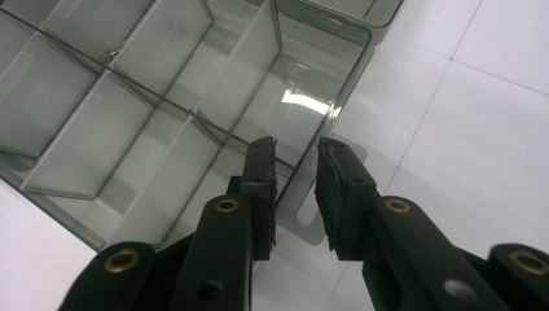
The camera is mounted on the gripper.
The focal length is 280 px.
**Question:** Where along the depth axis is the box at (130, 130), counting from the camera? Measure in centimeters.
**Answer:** 15.5 cm.

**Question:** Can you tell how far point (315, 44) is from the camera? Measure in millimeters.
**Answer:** 160 mm.

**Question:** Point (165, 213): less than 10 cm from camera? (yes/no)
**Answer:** No.

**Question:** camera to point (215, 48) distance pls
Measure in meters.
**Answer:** 0.169 m.

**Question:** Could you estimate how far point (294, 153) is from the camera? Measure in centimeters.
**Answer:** 14.7 cm.

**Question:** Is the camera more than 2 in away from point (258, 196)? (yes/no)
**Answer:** Yes.

